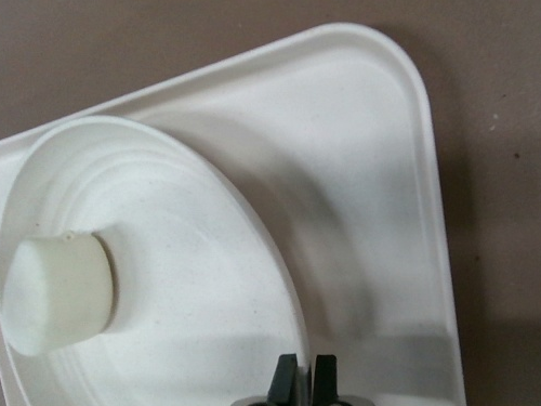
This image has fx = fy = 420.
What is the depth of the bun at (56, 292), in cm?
21.0
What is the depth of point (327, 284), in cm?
17.0
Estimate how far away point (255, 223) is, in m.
0.171
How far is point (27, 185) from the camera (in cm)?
21.7
